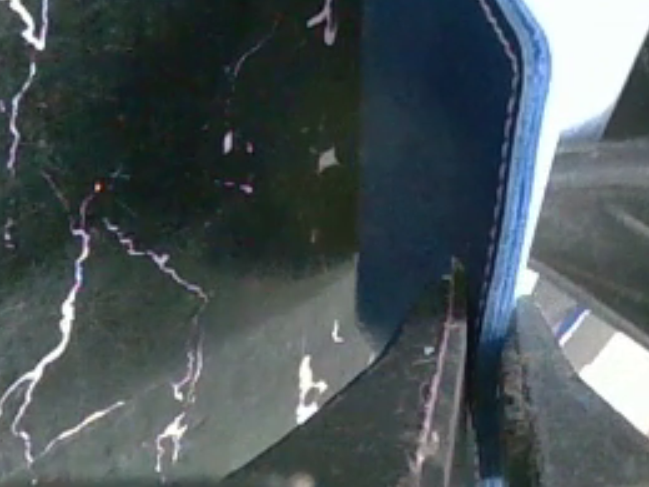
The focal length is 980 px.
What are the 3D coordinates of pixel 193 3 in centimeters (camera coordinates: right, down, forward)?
(-1.9, -3.6, 15.2)

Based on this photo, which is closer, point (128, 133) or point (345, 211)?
point (128, 133)

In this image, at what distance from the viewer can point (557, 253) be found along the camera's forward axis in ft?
0.646

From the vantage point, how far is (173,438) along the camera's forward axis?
0.657 feet

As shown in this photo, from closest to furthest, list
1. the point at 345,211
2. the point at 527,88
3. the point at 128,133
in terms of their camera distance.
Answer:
the point at 527,88, the point at 128,133, the point at 345,211

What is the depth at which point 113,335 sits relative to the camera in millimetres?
172

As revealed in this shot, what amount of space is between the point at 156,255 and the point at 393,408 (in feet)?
0.273

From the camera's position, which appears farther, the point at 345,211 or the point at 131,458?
the point at 345,211

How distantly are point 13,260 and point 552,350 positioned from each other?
3.03 inches

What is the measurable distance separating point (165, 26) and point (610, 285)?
0.105 m

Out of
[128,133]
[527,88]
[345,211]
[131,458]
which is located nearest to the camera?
[527,88]

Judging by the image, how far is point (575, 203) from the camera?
18.7 centimetres

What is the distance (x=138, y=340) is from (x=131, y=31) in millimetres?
57

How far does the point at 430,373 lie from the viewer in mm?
106

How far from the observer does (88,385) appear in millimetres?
172

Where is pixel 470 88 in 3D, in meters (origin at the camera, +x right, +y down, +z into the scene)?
(0.019, -0.020, 0.127)

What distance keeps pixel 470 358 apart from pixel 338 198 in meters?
0.091

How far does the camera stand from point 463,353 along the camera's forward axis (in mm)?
118

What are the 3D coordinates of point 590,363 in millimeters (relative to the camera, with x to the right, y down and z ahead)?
(139, 63, 503)

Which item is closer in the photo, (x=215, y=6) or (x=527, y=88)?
(x=527, y=88)

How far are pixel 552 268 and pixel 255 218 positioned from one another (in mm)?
60

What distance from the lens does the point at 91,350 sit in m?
0.168

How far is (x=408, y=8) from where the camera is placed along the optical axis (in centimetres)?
14.8
